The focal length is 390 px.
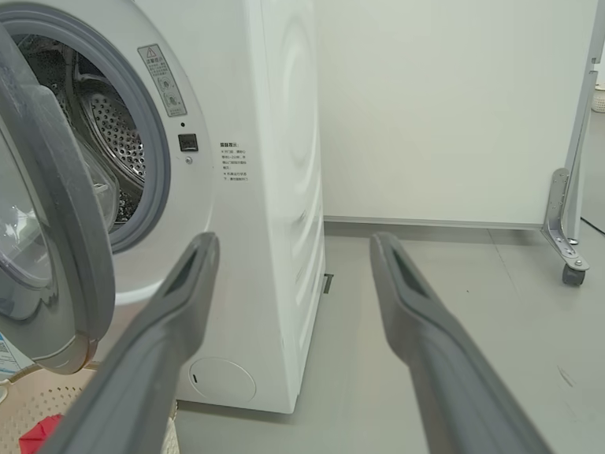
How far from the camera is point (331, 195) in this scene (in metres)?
1.133

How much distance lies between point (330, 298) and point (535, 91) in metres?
0.660

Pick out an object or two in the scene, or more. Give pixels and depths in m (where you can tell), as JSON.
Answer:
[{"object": "steel drum", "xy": [110, 131]}, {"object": "white washing machine", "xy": [264, 187], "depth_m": 0.456}]

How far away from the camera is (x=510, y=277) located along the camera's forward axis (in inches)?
38.32

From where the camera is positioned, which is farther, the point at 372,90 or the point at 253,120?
the point at 372,90

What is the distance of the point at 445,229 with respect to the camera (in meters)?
1.229

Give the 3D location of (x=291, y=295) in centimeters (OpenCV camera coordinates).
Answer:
(-1.7, 10.1, 57.7)

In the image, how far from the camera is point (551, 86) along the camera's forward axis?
0.902 meters

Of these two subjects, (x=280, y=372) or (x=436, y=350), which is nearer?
(x=436, y=350)

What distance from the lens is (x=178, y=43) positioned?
40.2 centimetres

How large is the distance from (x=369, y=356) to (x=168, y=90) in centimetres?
59.5

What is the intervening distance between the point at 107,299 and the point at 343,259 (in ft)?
2.657

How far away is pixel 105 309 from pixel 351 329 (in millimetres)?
588

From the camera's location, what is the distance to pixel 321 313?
2.941 ft

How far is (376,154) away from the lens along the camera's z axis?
105.5cm

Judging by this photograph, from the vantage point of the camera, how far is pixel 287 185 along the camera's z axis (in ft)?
1.794

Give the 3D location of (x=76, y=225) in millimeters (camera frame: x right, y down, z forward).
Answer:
(-180, -1, 301)

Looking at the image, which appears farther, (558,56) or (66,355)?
(558,56)
